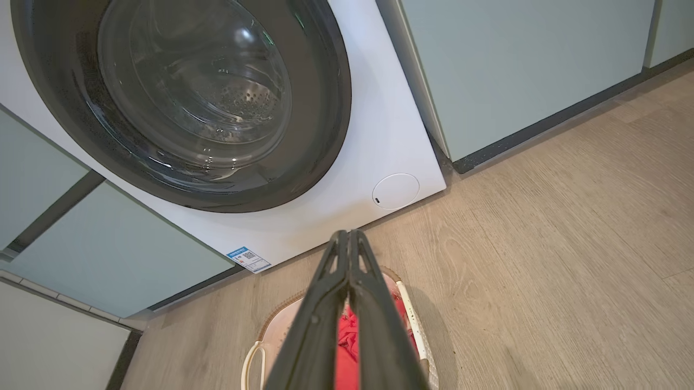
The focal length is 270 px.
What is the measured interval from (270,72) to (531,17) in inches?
17.60

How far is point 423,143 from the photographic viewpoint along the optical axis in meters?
0.552

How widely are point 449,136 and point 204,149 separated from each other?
1.635 ft

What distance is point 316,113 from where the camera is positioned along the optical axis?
0.454 metres

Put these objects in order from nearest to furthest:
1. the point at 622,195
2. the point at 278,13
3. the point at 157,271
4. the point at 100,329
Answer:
the point at 278,13, the point at 622,195, the point at 157,271, the point at 100,329

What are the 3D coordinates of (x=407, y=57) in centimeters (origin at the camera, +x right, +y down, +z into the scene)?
(10.9, -23.6, 45.4)

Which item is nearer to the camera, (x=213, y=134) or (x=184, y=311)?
(x=213, y=134)

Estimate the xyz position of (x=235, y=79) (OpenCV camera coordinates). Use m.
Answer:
(-0.184, -0.196, 0.449)

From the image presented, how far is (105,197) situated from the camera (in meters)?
0.565

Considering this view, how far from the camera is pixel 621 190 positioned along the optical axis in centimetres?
47.1

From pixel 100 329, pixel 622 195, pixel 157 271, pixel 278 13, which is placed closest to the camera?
pixel 278 13

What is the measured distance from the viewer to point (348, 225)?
691 mm

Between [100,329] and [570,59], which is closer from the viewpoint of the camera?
[570,59]

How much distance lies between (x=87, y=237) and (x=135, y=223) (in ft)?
0.470

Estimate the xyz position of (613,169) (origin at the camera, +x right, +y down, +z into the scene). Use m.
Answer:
(0.531, -0.050, 0.502)

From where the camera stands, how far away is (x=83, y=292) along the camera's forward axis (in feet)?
2.596

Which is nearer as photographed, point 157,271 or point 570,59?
point 570,59

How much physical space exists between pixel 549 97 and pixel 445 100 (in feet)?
0.745

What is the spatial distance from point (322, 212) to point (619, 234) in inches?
22.15

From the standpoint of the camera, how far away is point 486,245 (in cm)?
53.7

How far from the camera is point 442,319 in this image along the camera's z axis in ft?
1.607

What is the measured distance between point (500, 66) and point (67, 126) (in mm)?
753

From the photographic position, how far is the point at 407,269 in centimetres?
59.0
